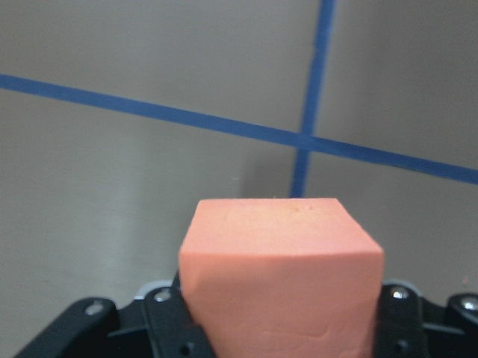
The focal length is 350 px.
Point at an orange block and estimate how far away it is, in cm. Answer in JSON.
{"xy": [281, 274], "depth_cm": 10.6}
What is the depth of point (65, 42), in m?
0.24
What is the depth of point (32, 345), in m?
0.09
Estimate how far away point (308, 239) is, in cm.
11.6
